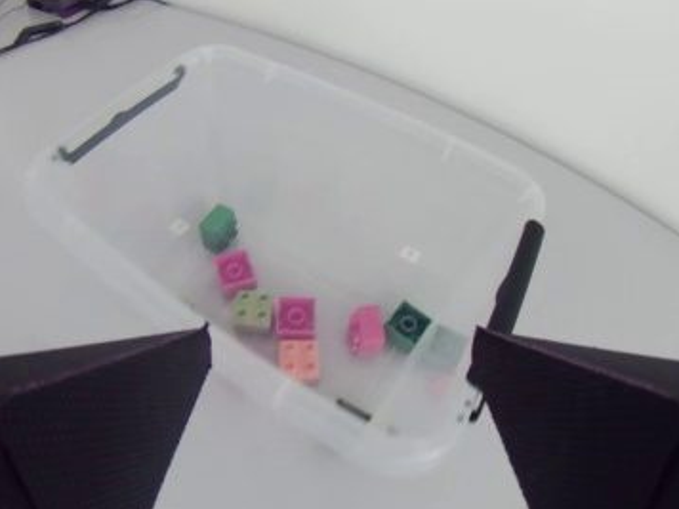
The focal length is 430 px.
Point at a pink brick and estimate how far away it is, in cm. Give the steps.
Position in the image: (367, 328)
Endpoints: (367, 305), (367, 355)
Span in pixels = 355 - 305 = 50 px
Physical span ~ 4.0 cm
Distance from the camera = focal length * physical span / span in pixels = 430 * 4.0 / 50 = 34.4 cm
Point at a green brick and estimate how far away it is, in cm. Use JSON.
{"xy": [409, 323], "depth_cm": 35.5}
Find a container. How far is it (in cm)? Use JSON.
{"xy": [384, 212], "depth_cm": 32.2}
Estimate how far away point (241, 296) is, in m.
0.351
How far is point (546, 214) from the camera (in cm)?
48.3
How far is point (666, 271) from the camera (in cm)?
45.0
